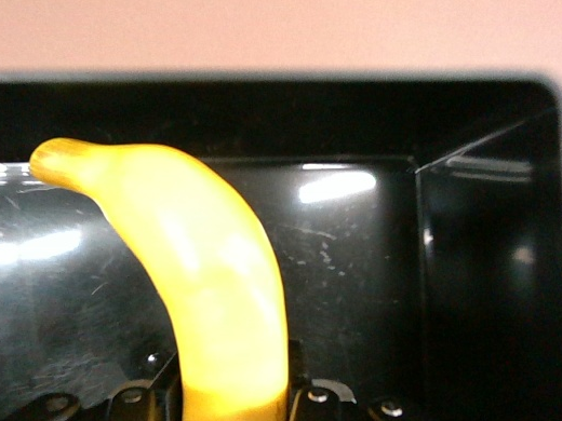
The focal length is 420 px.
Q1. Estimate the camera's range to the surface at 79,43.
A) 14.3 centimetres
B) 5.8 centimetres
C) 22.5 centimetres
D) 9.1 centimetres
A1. C

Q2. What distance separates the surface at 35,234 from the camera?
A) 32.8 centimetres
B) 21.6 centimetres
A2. B

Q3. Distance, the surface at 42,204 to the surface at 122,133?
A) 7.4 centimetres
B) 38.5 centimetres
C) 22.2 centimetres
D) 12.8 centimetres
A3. A

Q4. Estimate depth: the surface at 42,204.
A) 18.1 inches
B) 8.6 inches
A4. B

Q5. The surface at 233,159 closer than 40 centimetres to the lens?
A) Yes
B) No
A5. A

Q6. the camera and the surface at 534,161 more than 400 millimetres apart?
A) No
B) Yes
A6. A

